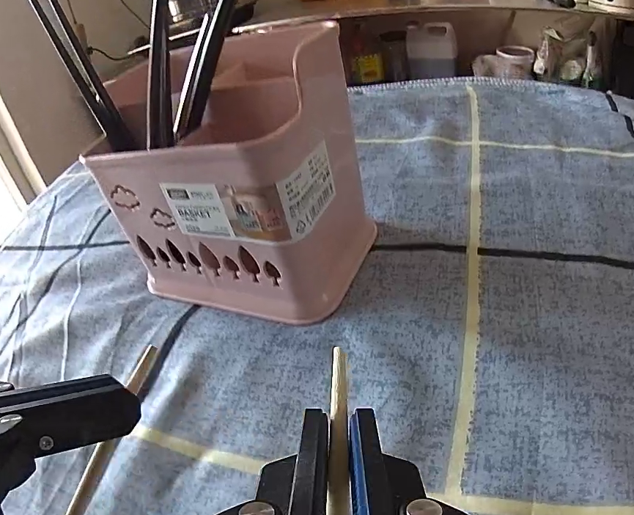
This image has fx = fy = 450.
1. Less than 40 cm from the camera: is that where point x=505, y=328 is? Return JSON.
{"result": true}
2. Would point x=204, y=172 be more than 40 cm from the camera in this shot? Return JSON.
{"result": false}
3. Note to self: check how much farther point x=389, y=117 is from the camera than point x=366, y=487. I need it in cm. Return JSON.
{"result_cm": 35.6}
4. What's the z-distance of point x=319, y=344 from the camera? I need it in cm. Return JSON.
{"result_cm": 22.8}
5. Any idea how far point x=366, y=487 is from point x=389, y=117? I need it in cm. Return JSON.
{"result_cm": 40.6}
